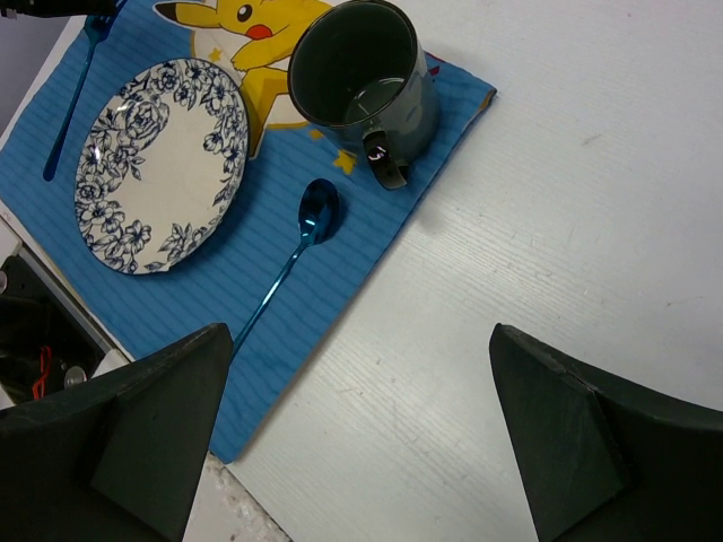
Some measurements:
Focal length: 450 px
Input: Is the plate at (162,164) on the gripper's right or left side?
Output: left
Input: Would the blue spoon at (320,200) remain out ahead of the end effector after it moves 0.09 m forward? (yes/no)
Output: yes
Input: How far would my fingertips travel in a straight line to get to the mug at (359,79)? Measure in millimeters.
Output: 264 mm
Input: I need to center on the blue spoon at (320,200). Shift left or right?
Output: left
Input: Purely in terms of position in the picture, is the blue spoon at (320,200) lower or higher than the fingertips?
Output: higher
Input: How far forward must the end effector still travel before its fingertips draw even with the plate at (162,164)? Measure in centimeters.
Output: 27.8 cm
